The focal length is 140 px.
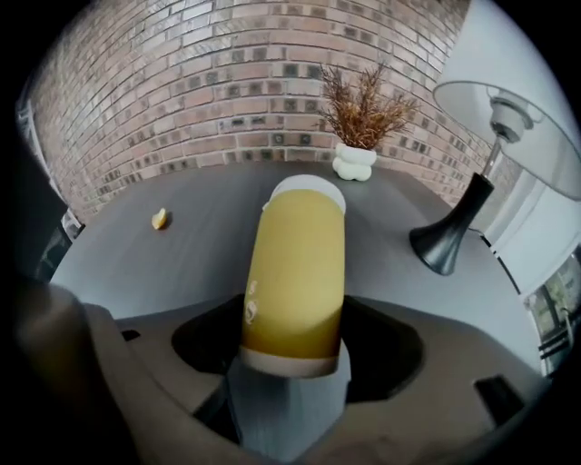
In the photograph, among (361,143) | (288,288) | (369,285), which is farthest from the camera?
(361,143)

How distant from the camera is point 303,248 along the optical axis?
3.20 inches

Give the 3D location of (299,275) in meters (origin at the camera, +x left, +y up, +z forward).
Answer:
(-0.004, -0.025, 0.073)

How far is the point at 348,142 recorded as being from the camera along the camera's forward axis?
0.882 ft

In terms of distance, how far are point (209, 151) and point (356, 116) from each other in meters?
0.519

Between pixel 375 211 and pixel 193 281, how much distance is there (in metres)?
0.306

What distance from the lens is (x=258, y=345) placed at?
0.198 feet

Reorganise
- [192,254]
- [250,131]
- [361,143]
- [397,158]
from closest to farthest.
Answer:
[192,254] → [361,143] → [250,131] → [397,158]

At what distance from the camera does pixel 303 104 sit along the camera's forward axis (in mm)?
364

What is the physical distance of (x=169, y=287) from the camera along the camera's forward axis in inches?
4.74

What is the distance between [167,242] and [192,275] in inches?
3.38

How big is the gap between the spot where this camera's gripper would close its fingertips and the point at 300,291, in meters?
0.045

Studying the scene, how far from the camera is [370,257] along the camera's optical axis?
0.161 metres

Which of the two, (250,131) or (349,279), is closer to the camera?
(349,279)

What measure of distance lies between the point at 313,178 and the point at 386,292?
0.475ft

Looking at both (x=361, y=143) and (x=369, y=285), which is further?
(x=361, y=143)

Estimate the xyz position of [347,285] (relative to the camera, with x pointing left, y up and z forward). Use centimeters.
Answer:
(-6.1, -6.0, 13.5)

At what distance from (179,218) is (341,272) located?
0.268 meters

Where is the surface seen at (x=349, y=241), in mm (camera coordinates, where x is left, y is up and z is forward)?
(-81, -15, 181)

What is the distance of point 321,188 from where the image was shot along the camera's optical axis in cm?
10.8

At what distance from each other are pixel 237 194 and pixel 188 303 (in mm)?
209

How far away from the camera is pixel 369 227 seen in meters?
0.202

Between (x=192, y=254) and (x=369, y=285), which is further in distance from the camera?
(x=192, y=254)

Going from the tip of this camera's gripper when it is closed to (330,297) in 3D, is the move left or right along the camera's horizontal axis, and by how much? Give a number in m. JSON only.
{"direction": "right", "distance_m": 0.030}

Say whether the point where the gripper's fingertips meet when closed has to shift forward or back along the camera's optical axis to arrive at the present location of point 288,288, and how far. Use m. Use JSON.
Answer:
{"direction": "back", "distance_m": 0.037}

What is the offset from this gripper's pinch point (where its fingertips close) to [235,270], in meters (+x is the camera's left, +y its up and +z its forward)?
(0.056, 0.008, 0.038)

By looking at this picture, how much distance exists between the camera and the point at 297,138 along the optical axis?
0.448 meters
